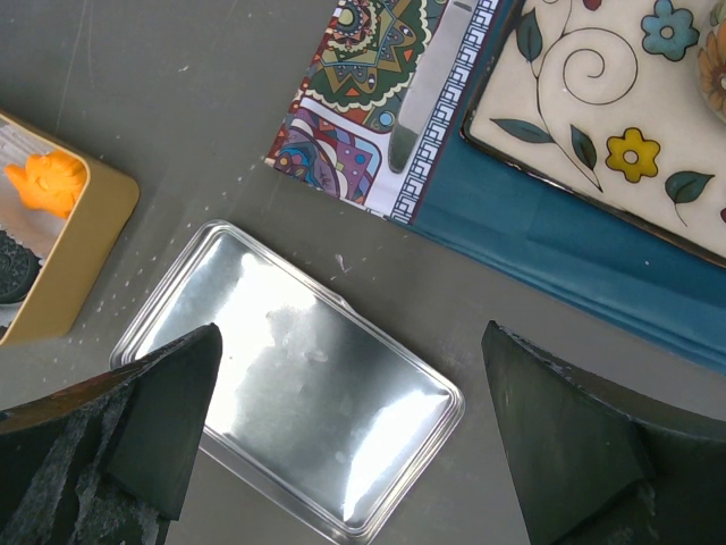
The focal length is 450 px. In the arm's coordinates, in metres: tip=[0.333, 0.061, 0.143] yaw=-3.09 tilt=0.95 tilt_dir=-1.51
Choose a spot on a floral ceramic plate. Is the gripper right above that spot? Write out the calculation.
Floral ceramic plate: at (591, 105)
Spot straight below the gripper: (356, 324)
Gap right in the picture ≈ 0.141 m
Gap up in the picture ≈ 0.132 m
Picture right, in the arm's axes = (cos(yaw), sin(yaw)) = (cos(-3.09), sin(-3.09)) = (-0.999, -0.052)
Picture up, in the arm's axes = (-sin(yaw), cos(yaw)) = (0.052, -0.999)
Move = gap right × picture right + gap up × picture up = 0.141 × (-0.999, -0.052) + 0.132 × (0.052, -0.999) = (-0.134, -0.139) m
Target = tip + move = (0.333, 0.061) + (-0.134, -0.139) = (0.199, -0.078) m
Distance to move = √((-0.134)² + (-0.139)²) = 0.193 m
Lined up (within 0.02 m)? 0.193 ≥ 0.02, so no
